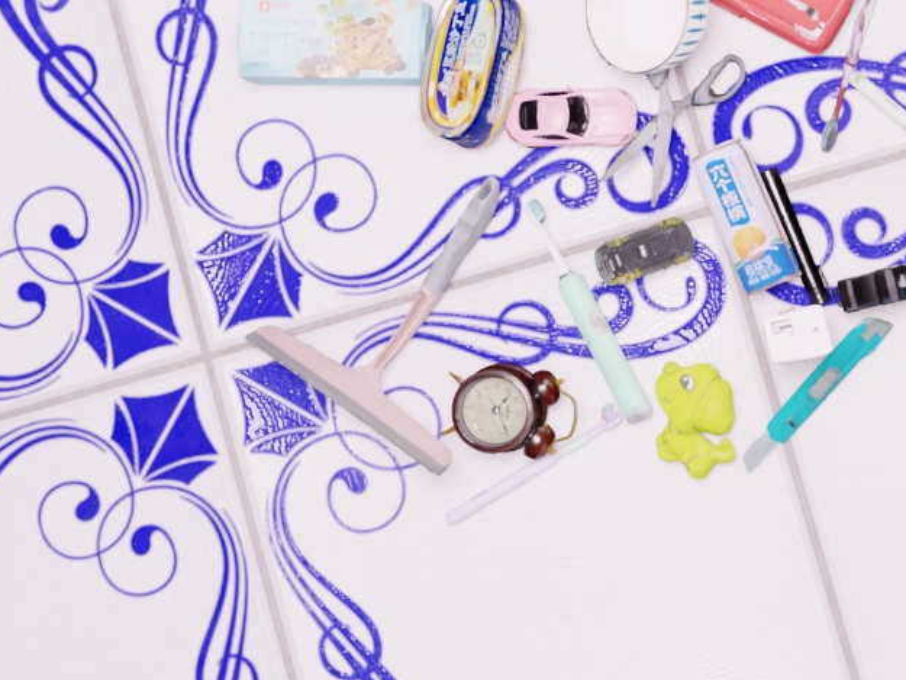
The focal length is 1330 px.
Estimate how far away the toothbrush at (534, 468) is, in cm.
121.2
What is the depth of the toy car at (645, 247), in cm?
120.3
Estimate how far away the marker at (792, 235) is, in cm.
120.1
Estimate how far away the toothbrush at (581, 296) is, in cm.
121.0
